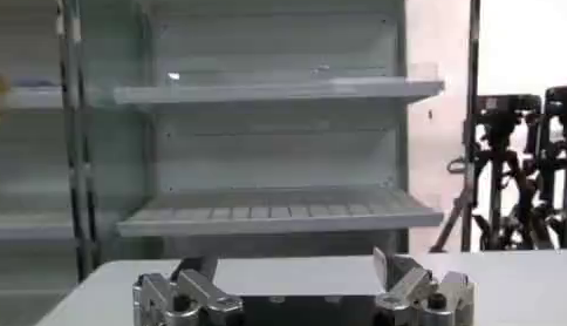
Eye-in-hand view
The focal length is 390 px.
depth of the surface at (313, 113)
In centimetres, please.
Around 139.4 cm
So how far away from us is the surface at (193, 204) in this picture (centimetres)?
Around 123.7 cm
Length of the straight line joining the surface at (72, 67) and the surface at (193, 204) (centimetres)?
Around 53.9 cm
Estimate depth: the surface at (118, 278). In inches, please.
Around 21.8 in
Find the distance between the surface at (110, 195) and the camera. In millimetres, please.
Around 1040 mm
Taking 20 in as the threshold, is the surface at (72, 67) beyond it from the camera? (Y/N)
Y
